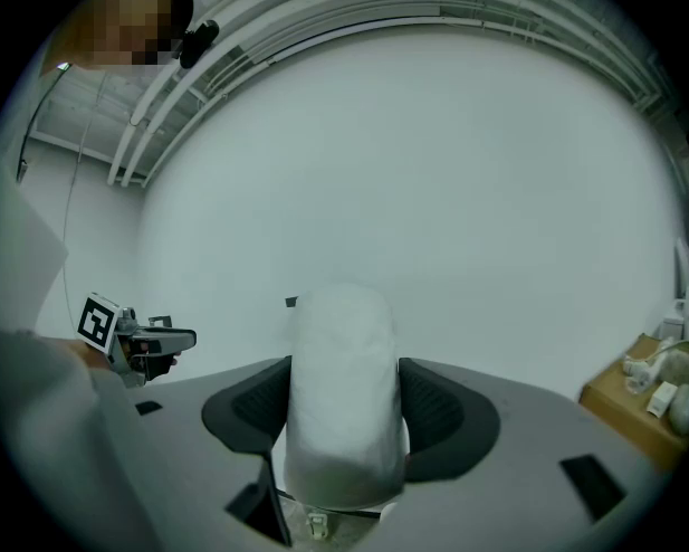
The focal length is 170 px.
Input: Would you say pixel (396, 139) is behind pixel (218, 243), depth-wise, from the camera's view? Write 1 for yes and 0 for no.
Output: 0
Input: What's the range from the camera to pixel (457, 334)?
Output: It's 13.8 inches away.
Input: Could you estimate how far pixel (281, 250) is from the camera?
Output: Roughly 19.0 inches from the viewpoint.
Input: How far away from the viewer does pixel (400, 322) sit?
Output: The depth is 15.3 inches.
